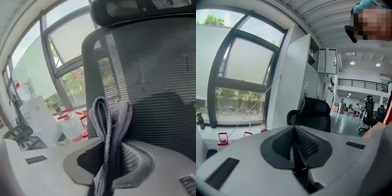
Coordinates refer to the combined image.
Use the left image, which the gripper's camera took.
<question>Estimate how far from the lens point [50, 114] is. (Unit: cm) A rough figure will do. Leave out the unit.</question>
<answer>100</answer>
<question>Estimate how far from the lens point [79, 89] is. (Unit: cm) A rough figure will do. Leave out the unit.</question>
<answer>124</answer>
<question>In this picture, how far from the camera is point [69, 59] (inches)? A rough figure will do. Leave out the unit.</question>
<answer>44</answer>
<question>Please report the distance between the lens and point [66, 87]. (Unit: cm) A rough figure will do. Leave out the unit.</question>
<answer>126</answer>
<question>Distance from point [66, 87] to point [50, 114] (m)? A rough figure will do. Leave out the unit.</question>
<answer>0.53</answer>
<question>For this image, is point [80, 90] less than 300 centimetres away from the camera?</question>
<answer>yes</answer>
